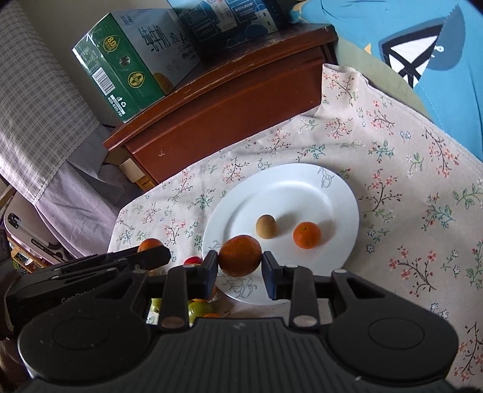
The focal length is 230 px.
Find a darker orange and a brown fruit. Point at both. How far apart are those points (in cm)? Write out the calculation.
Darker orange: pixel (240, 255), depth ≈ 13.8 cm
Brown fruit: pixel (266, 226), depth ≈ 26.6 cm
Offset across the image ≈ 3.2 cm
Depth offset = 26.6 - 13.8 = 12.8 cm
Straight-line distance = sqrt(offset across the image^2 + depth offset^2) = sqrt(3.2^2 + 12.8^2) = 13.2 cm
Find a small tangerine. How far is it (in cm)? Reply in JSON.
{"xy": [306, 235], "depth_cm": 22.9}
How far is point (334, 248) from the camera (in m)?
0.22
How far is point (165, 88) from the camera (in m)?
0.35
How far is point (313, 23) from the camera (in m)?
0.32
